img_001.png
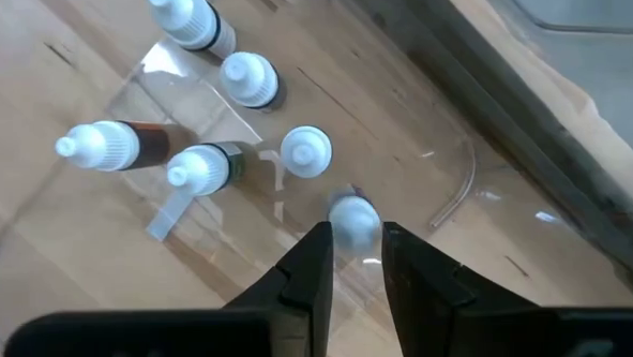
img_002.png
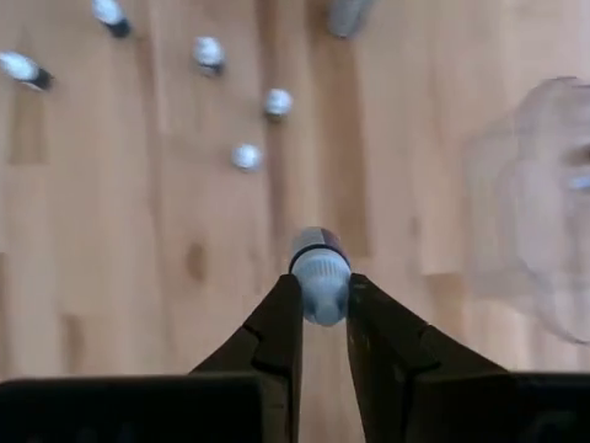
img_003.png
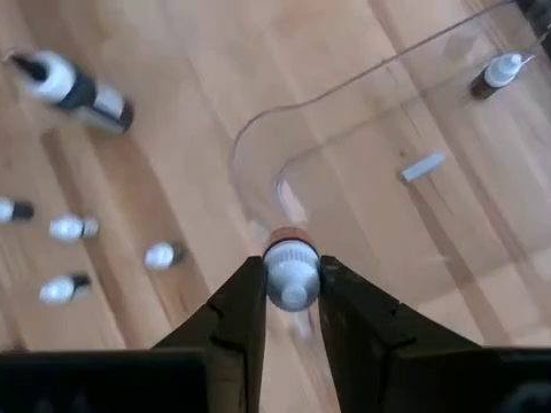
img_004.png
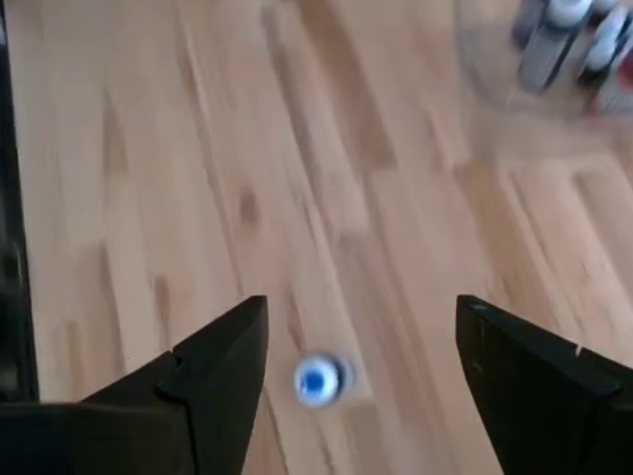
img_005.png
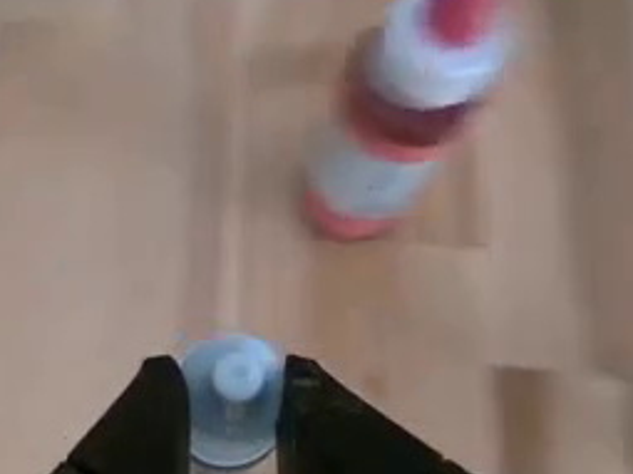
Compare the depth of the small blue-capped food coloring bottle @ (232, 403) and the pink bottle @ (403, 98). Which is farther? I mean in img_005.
the pink bottle
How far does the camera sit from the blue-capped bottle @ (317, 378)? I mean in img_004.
278 millimetres
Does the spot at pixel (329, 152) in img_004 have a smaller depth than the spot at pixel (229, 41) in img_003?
no
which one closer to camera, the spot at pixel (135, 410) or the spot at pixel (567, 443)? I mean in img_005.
the spot at pixel (135, 410)
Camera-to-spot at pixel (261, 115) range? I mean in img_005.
285 millimetres
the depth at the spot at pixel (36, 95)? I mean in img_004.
516 millimetres
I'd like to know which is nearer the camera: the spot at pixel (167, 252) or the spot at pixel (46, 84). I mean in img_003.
the spot at pixel (46, 84)
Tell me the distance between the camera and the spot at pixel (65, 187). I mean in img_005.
259 millimetres
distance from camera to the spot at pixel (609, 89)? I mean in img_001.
141 millimetres
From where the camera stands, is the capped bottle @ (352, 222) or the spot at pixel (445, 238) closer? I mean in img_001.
the capped bottle @ (352, 222)
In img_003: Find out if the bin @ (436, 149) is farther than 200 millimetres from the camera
yes
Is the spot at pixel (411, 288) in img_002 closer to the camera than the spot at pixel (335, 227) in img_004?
yes
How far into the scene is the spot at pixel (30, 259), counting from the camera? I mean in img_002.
324 millimetres
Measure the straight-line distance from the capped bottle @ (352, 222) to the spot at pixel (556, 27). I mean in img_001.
120 millimetres
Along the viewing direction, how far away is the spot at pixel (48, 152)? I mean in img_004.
491 millimetres
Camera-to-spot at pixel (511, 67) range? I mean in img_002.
358 millimetres
